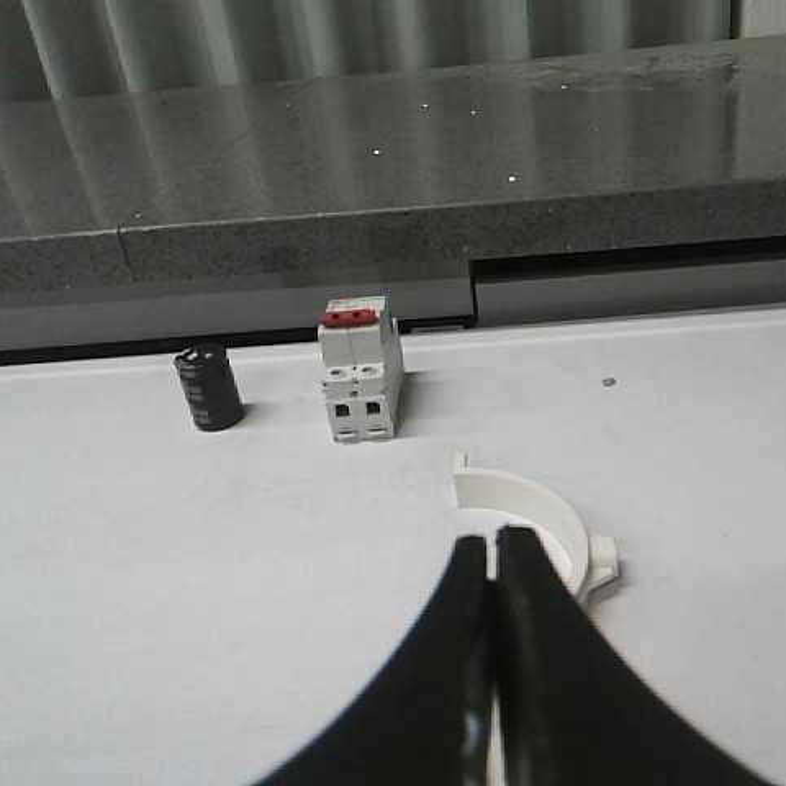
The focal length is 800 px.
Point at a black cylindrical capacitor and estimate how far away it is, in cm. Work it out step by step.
Location: (203, 367)
Edges: (196, 346), (223, 428)
Apparent size = sqrt((223 - 196)**2 + (428 - 346)**2) = 86 px
Physical size ~ 5.2 cm
Distance = focal length * physical size / apparent size = 800 * 5.2 / 86 = 48.4 cm
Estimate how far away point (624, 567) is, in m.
0.362
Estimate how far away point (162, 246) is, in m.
0.538
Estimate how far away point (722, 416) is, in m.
0.460
